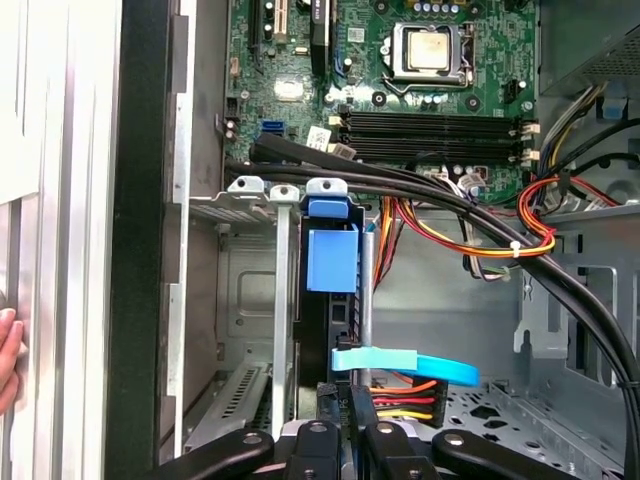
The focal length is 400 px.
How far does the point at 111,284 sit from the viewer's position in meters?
0.148

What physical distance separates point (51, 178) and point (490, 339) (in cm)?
38.5

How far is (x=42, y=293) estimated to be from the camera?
32.0cm

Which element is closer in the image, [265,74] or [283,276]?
[283,276]

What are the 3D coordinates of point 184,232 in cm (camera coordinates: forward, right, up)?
(15.8, -5.5, 0.5)

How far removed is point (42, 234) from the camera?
32.1cm

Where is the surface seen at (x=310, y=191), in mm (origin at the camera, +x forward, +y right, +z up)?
(165, -4, 22)

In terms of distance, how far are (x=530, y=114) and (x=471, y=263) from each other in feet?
0.457

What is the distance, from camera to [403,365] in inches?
6.63

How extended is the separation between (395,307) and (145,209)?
226 millimetres

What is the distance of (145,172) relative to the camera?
14.9cm

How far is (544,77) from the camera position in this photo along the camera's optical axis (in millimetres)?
316

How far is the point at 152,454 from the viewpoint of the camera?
0.486 feet

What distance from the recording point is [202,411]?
23.6cm

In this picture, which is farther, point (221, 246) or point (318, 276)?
point (221, 246)

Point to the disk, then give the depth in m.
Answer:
(332,301), 0.171 m

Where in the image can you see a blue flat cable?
[404, 362]

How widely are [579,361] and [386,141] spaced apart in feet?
0.758

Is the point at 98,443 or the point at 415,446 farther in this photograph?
the point at 98,443
